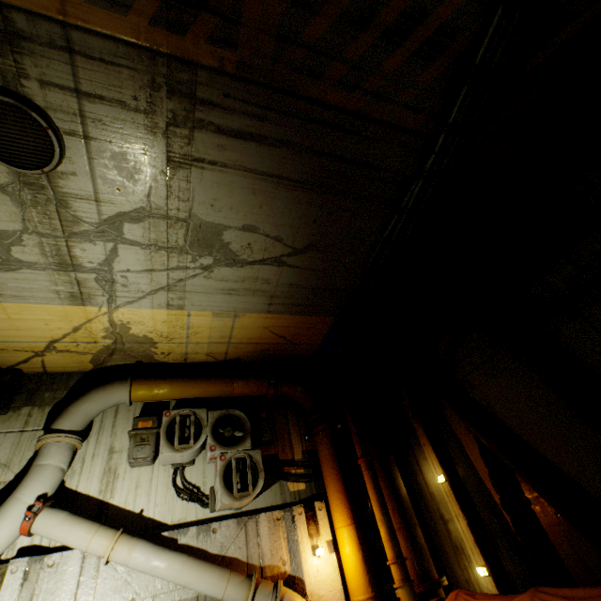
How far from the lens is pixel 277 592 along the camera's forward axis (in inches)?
176

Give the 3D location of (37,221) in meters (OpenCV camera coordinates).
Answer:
(-3.41, -1.03, 3.89)

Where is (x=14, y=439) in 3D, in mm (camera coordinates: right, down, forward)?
(-5051, 2447, 5309)

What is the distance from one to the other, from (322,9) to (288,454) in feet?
23.5

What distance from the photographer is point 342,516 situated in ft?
17.9

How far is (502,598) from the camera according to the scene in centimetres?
363

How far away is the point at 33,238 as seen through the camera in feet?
13.3

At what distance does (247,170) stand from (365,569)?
649 cm

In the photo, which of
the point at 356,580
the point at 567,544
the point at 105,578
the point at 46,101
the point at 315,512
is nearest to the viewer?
the point at 46,101

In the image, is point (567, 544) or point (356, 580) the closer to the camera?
point (567, 544)

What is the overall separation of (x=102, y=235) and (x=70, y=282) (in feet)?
3.68

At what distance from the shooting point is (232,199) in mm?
4207

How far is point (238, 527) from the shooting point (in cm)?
516

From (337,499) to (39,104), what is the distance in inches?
279

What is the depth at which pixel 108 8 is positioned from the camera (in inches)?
105

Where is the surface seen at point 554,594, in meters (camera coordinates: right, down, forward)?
(2.65, 3.08, 3.14)

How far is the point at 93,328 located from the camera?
5.50 meters

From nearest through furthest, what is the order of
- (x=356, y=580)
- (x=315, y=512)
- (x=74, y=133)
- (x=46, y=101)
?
(x=46, y=101)
(x=74, y=133)
(x=356, y=580)
(x=315, y=512)

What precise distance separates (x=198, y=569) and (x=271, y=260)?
4793mm

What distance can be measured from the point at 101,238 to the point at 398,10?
177 inches

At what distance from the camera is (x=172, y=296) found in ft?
17.4

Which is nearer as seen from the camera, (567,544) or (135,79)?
(135,79)

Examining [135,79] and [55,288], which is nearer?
[135,79]
